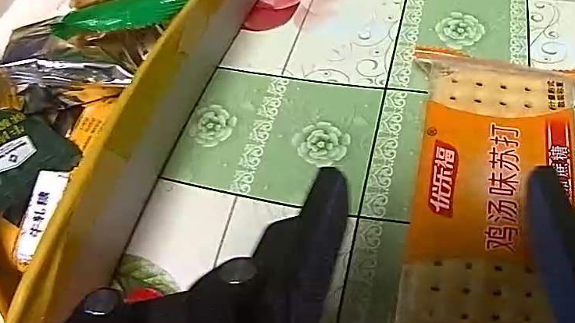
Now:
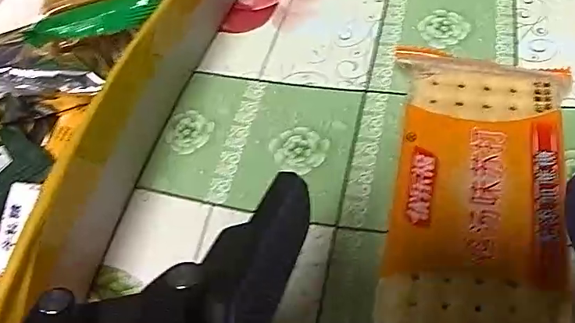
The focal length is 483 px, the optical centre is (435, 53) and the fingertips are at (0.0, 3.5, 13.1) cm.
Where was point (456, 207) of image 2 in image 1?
[476, 197]
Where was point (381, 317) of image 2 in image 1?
[405, 302]
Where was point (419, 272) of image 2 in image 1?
[442, 259]
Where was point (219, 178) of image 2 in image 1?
[243, 170]
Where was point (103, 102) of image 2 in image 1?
[134, 94]
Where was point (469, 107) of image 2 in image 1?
[487, 104]
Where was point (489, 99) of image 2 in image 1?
[505, 97]
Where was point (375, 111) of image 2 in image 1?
[395, 107]
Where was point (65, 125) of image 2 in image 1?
[90, 116]
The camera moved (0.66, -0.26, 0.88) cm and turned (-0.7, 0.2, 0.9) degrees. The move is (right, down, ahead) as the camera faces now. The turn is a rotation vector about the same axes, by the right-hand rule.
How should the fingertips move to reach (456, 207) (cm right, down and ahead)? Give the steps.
Same point in image 1: (476, 197)
Lens distortion: small
Corrected for the turn = (476, 197) rotated by (0.7, -0.2, -0.9) degrees = (476, 190)
Parallax in x = 476 − 456 = 20 px
Pixels from centre = 476 − 435 = 41 px
Depth = (focal length × move right − pixels from centre × move ahead) / parallax = (483 × 0.66 − 41 × 0.88) / 20 = (318.78 − 36.08) / 20 = 282.7 / 20 = 14.1 cm
Right of the camera ≈ 0.6 cm
Down from the camera ≈ 4.7 cm
Offset = (right, down, depth) − fingertips = (0.6, 4.7, 14.1) − (0.0, 3.5, 13.1) = (0.6, 1.2, 1.0) cm
Between the fingers? maybe
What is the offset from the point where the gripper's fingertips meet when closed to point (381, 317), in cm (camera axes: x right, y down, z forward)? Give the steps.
Same point in image 1: (405, 302)
Lens distortion: too large to triangulate
Depth ≈ 11.8 cm
Right of the camera ≈ -1.5 cm
Down from the camera ≈ 7.3 cm
Offset = (right, down, depth) − fingertips = (-1.5, 7.3, 11.8) − (0.0, 3.5, 13.1) = (-1.5, 3.8, -1.3) cm
Between the fingers? no
